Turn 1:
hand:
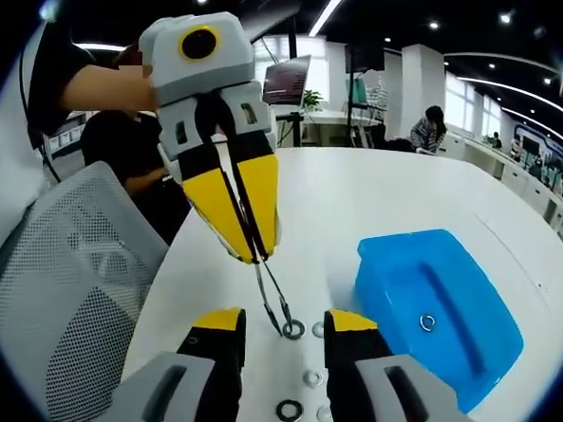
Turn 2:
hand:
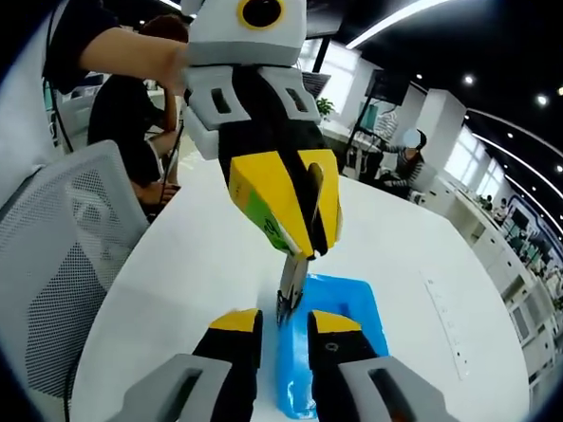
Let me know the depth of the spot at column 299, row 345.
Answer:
0.199 metres
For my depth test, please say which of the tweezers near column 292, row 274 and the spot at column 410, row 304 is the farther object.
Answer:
The spot at column 410, row 304
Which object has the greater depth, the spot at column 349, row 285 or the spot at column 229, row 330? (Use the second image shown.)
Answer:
The spot at column 349, row 285
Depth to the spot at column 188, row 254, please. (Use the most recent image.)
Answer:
0.268 metres
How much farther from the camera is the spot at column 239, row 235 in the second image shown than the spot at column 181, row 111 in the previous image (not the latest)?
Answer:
0.215 metres
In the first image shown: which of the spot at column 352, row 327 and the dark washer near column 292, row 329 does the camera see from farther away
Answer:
The dark washer near column 292, row 329
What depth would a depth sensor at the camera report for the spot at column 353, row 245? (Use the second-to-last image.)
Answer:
0.238 metres
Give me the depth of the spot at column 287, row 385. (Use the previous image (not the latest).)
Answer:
0.105 metres
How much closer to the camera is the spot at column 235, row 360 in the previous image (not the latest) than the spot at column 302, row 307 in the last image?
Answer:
0.184 metres
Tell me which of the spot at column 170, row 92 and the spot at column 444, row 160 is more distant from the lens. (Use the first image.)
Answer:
The spot at column 444, row 160
